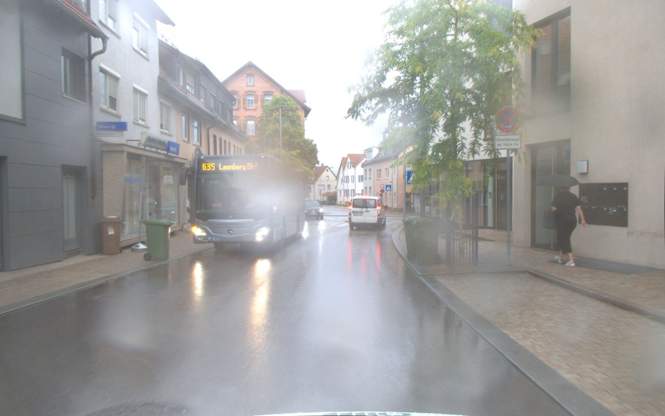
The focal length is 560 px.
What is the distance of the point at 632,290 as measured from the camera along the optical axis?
8896mm

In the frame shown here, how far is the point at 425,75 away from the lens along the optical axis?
13.0 metres

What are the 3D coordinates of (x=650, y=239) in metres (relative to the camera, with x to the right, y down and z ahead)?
(6.51, 0.69, 11.63)

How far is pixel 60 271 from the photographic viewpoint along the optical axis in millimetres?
12415

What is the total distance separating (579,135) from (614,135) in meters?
1.15

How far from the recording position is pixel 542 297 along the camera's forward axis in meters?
9.07

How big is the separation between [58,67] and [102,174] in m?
3.76

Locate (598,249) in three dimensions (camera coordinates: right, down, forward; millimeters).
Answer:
(6097, 989, 13074)

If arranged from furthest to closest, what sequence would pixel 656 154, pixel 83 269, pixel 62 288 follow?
1. pixel 83 269
2. pixel 656 154
3. pixel 62 288

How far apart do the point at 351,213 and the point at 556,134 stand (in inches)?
703

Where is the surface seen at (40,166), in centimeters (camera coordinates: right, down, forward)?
(-697, -84, 1310)

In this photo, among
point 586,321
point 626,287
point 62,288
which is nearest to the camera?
point 586,321

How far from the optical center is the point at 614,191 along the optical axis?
491 inches

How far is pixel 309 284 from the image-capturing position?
11.0 m

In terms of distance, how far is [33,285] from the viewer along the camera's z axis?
10.4 metres

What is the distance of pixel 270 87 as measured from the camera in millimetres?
68749

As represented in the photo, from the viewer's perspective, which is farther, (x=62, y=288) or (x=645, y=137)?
(x=645, y=137)

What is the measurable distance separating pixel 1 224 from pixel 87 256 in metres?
4.17

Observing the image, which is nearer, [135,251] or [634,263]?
[634,263]

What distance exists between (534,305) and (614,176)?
5695 mm

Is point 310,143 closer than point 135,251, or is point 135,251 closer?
point 135,251

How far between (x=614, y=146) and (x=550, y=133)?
231 cm

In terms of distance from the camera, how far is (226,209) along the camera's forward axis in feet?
57.0
